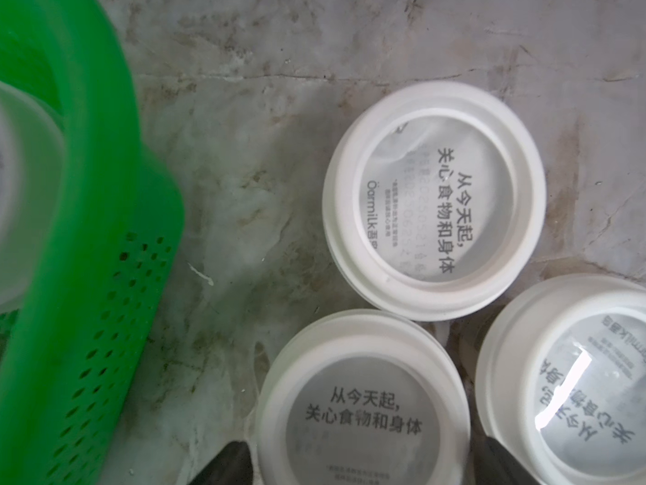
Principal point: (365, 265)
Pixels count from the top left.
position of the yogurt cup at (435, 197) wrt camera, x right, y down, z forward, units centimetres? (2.4, -2.6, 10.2)
